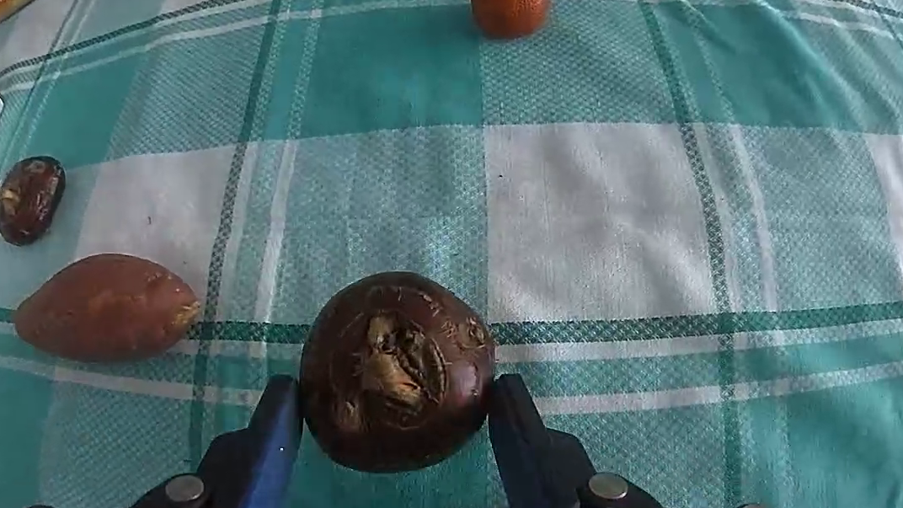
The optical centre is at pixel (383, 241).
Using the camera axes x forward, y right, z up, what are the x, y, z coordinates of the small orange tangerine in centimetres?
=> (18.2, 4.5, 10.0)
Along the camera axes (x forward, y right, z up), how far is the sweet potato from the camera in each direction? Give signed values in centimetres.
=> (14.7, -9.2, -1.6)
